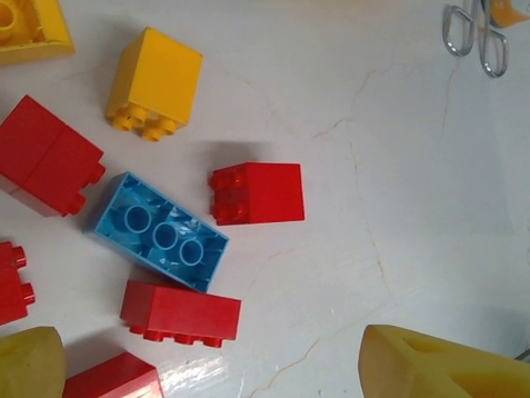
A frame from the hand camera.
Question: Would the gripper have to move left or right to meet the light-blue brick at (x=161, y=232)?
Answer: Left, judging by the image.

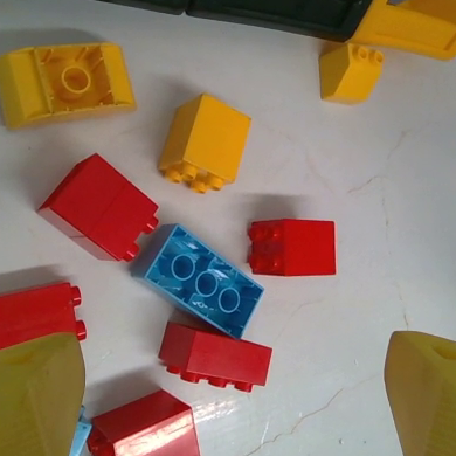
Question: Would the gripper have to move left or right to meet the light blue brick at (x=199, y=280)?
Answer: Left, judging by the image.

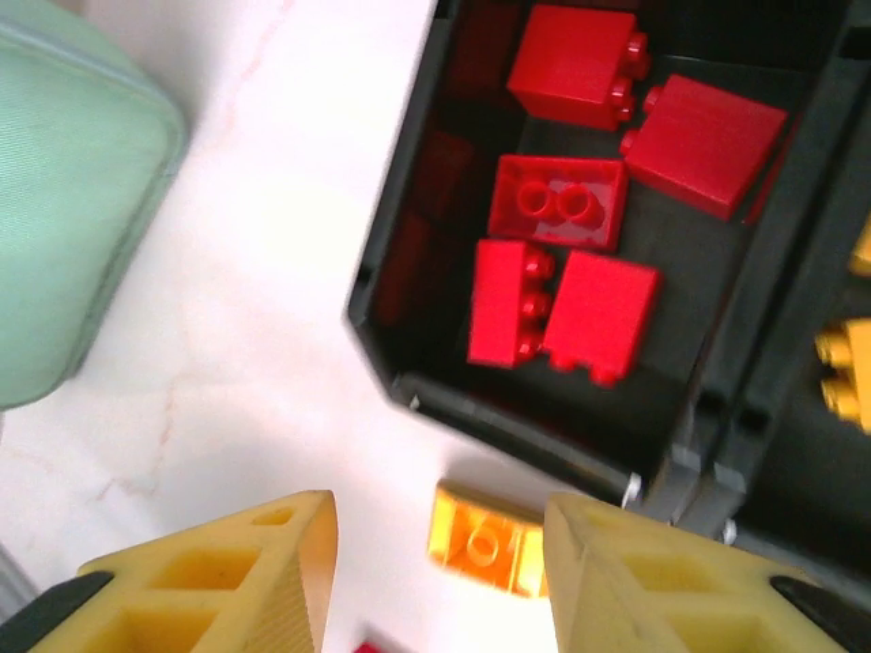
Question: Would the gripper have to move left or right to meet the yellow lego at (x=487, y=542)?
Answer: Right, judging by the image.

